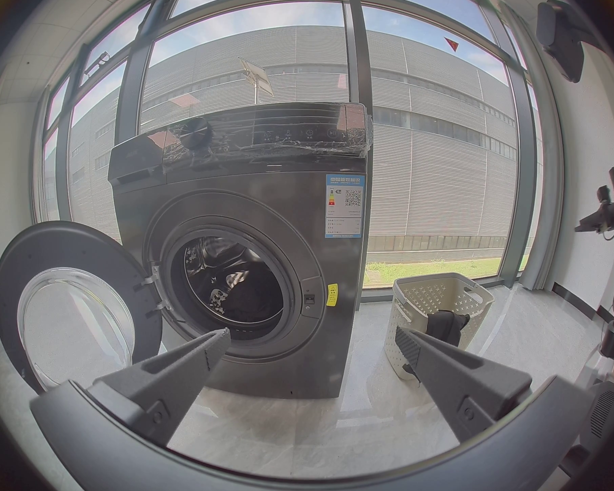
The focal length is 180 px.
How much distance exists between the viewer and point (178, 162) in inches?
10.34

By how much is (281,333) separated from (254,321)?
13.2 centimetres

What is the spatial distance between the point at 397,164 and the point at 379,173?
0.386 feet

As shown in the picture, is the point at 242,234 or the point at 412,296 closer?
the point at 242,234

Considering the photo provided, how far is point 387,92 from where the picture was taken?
694 mm

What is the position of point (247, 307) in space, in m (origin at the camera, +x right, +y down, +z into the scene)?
(-0.190, 0.199, 0.531)

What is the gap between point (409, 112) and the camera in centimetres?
73.1

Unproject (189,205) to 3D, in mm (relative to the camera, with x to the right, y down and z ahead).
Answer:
(-229, -77, 301)

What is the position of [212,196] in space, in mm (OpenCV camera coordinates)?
(-172, -88, 295)

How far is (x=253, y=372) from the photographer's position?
44.9 cm

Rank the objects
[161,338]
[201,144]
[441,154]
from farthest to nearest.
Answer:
[441,154], [161,338], [201,144]

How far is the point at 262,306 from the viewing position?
0.547 m

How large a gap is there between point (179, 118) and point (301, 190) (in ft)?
3.726

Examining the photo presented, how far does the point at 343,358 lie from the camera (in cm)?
42.1

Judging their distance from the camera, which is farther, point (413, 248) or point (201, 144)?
point (413, 248)

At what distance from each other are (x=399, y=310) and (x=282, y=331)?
0.423 m

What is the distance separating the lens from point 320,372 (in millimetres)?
442

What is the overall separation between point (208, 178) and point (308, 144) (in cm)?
18.5

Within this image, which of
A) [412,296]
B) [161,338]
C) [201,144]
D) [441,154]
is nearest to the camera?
[201,144]

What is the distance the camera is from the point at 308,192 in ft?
0.944

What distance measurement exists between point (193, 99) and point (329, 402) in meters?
1.636

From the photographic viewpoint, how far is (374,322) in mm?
900

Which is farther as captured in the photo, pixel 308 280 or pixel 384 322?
pixel 384 322
